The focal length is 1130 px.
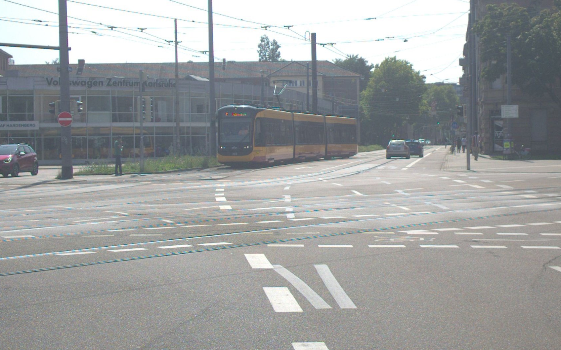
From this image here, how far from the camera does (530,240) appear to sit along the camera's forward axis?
16363mm

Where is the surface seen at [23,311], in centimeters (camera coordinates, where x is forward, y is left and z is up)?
(1003, 226, -120)

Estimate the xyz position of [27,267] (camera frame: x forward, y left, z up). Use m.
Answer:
(12.96, 2.89, -1.06)

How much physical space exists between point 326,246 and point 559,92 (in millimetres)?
63243

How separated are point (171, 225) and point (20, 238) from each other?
2.98 metres

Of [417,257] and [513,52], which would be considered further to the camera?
[513,52]

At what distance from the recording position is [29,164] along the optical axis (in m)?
52.9

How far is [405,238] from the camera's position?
16.5 meters

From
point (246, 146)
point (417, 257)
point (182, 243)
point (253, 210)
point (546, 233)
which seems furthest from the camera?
point (246, 146)

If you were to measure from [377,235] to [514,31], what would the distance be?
5937cm

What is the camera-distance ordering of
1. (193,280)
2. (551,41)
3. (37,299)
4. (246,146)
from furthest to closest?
(551,41)
(246,146)
(193,280)
(37,299)

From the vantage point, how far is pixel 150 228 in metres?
18.6

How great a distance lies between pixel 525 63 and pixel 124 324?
6916 cm

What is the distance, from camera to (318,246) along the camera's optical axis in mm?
15437

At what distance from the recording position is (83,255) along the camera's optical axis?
14.4 m

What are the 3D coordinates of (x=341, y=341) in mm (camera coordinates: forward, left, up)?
(8851, -473, -1290)

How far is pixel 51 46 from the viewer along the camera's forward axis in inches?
1828

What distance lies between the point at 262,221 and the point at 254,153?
1592 inches

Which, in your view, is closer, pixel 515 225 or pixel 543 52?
pixel 515 225

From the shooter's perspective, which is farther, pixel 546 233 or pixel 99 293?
pixel 546 233

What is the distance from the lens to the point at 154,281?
11963mm

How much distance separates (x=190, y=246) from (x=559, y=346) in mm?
7519

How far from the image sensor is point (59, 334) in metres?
8.88
